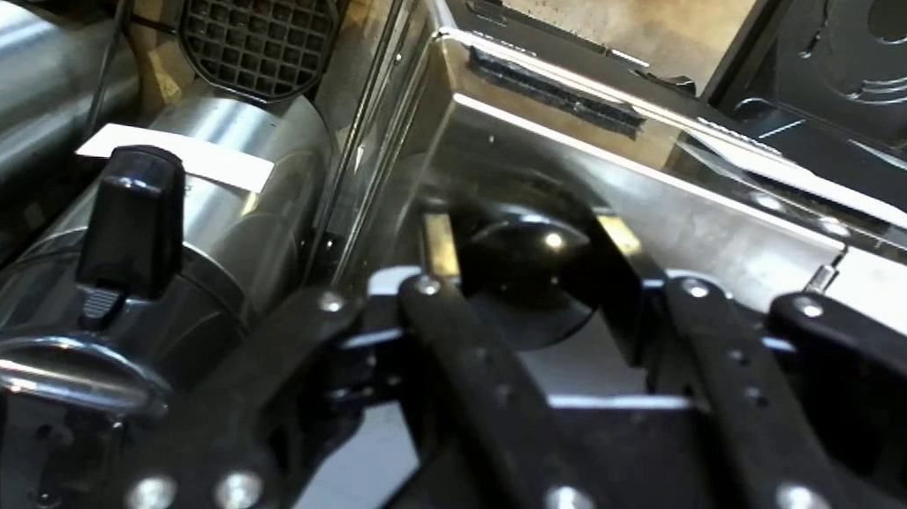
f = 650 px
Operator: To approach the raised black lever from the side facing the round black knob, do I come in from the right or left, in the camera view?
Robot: Right
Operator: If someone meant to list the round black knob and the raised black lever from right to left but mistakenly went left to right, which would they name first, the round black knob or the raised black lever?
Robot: The raised black lever
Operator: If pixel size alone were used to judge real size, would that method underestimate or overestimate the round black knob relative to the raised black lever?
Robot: Overestimate
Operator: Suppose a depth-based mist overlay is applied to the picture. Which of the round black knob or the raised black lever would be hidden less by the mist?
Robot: The round black knob
